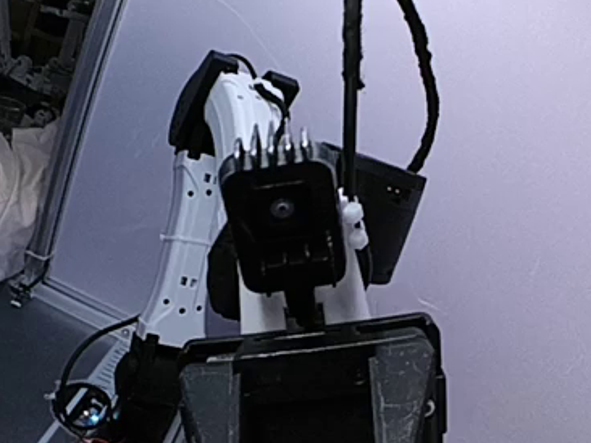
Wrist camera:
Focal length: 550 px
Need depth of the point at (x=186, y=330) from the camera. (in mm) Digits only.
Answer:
520
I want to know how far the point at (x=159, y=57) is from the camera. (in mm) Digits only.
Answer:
665
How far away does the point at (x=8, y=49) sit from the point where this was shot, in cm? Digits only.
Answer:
111.1
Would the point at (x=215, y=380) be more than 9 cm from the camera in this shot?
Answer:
yes
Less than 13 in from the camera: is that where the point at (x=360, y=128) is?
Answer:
no
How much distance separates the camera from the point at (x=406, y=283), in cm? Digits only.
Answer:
73.2
